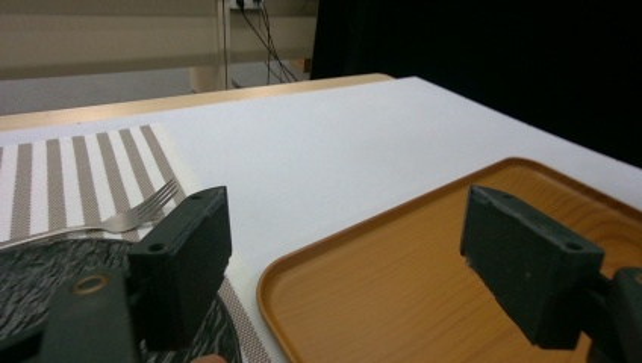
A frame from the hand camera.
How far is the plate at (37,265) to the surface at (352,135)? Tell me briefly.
Around 34.4cm, point to point.
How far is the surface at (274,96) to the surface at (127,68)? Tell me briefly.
Around 96.8cm, point to point.
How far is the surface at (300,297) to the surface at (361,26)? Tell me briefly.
Around 131.8cm, point to point.
